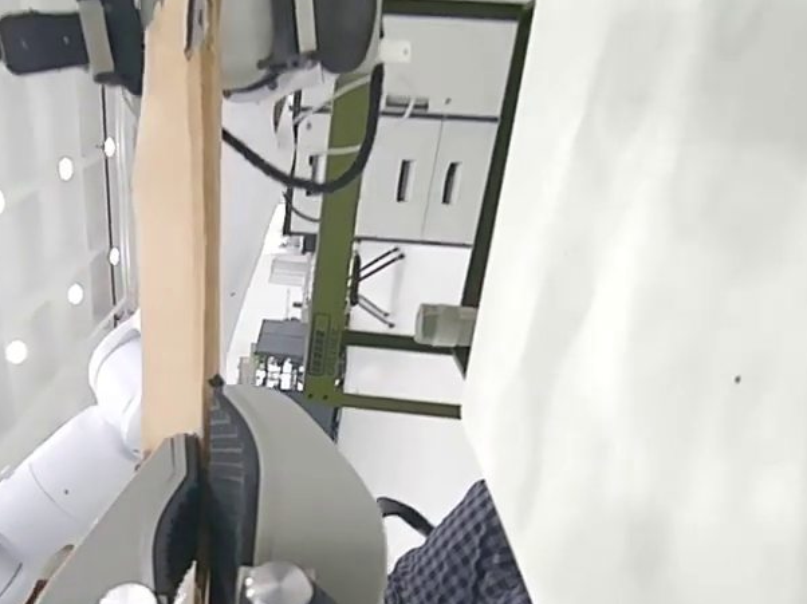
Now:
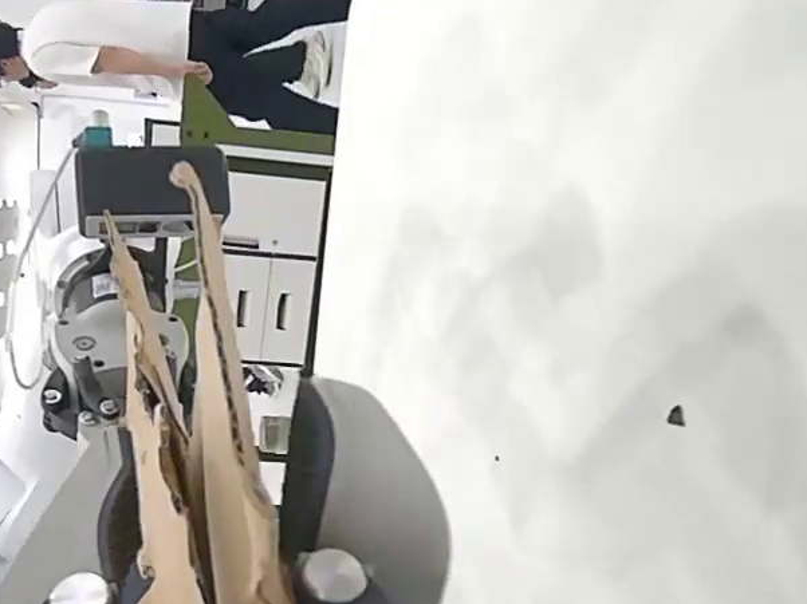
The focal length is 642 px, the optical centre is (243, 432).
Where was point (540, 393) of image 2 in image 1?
out of view
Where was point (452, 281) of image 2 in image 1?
[696, 145]
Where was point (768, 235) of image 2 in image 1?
out of view
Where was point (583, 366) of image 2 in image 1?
out of view
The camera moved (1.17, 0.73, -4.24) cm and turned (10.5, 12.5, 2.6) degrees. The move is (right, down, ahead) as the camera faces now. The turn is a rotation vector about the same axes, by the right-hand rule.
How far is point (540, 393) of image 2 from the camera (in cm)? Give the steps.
In image 1: out of view, so can't triangulate
Depth by eye: about 31.4 cm
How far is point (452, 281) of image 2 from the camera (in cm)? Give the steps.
In image 1: (696, 145)
Lens distortion: too large to triangulate
Depth by eye: about 40.7 cm
